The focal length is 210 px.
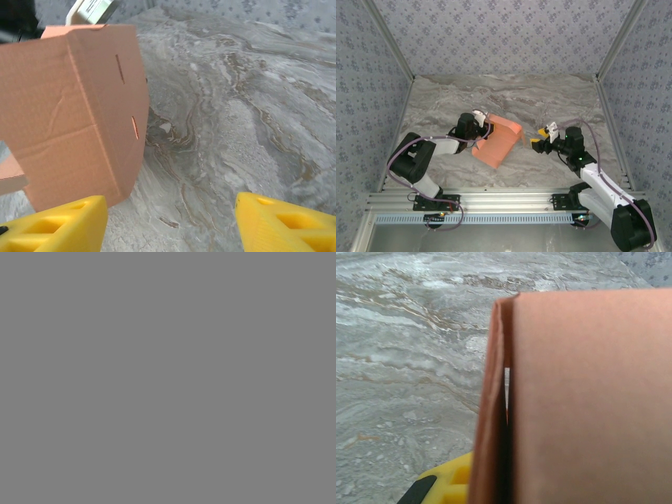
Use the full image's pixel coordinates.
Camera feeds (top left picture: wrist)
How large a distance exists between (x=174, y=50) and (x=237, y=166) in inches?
13.87

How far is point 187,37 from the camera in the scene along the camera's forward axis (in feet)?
1.80

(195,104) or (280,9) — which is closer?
(195,104)

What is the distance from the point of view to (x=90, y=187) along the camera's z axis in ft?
0.41

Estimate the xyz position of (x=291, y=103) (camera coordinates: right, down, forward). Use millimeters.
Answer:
(192, -35, 318)

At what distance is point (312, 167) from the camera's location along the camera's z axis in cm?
24.2

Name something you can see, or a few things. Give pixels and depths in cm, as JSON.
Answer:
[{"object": "box", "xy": [73, 110], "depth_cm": 10.4}]

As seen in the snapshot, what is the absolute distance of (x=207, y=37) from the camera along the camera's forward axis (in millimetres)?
526

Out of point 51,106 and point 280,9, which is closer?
point 51,106

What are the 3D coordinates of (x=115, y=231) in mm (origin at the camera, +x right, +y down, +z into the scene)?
(-61, 121, 233)

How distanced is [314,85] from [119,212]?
35.9 cm

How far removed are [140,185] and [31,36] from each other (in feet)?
0.76

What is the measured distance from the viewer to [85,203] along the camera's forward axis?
0.08 meters

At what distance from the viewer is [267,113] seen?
31.2 cm

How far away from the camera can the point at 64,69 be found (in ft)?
0.31

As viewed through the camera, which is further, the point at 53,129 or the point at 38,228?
the point at 53,129

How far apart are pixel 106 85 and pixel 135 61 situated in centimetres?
11.0

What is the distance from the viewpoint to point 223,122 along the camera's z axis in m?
0.32
